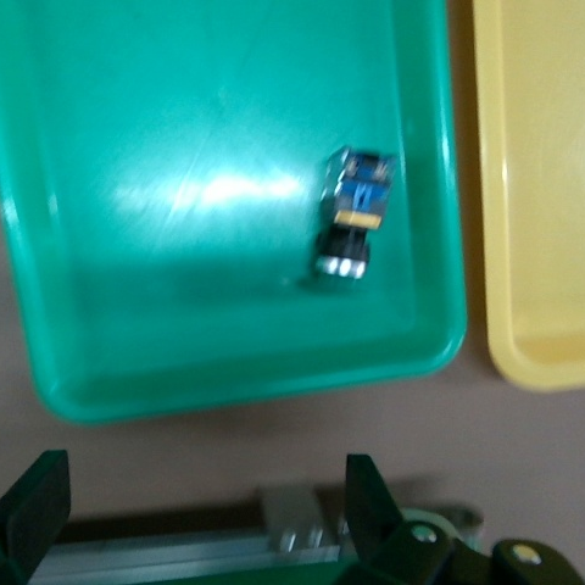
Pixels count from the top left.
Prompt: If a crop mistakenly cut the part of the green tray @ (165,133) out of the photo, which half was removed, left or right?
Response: Left

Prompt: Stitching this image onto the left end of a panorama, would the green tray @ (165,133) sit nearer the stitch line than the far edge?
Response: No

